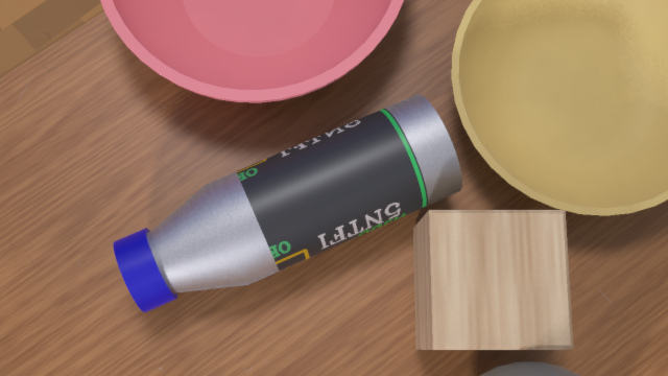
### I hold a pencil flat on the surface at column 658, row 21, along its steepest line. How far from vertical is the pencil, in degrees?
43

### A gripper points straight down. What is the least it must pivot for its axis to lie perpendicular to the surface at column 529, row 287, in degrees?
0

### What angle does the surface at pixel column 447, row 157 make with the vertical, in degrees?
63

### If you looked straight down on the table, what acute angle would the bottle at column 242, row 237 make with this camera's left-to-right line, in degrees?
24

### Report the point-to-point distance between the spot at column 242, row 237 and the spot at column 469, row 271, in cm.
8.3

